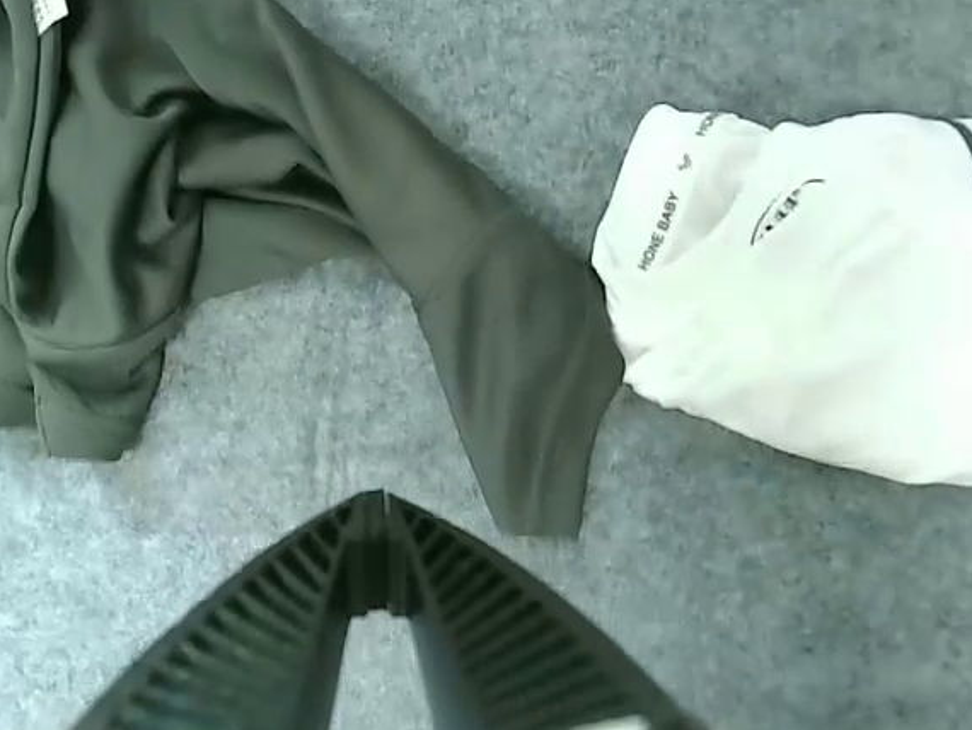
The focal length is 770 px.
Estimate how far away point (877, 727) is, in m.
0.265
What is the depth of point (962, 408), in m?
0.241
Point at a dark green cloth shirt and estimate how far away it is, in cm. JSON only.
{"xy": [120, 168], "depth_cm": 24.9}
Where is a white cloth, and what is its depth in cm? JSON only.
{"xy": [786, 266], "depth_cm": 24.4}
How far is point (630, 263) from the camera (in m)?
0.263
